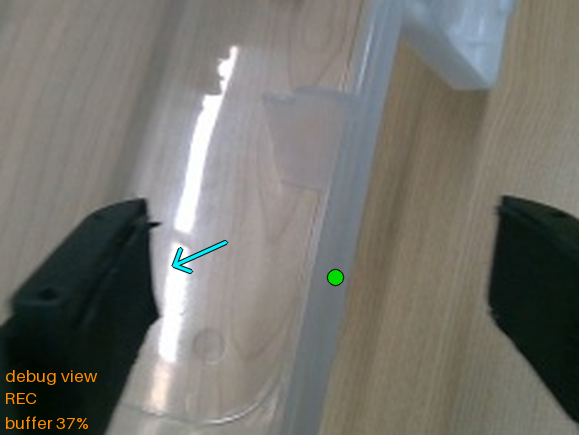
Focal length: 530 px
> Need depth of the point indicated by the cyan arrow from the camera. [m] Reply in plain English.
Somewhere near 0.198 meters.
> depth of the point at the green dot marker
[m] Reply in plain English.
Estimated at 0.196 meters.
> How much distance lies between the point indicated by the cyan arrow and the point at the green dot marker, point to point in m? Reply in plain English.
The distance is about 0.060 meters.
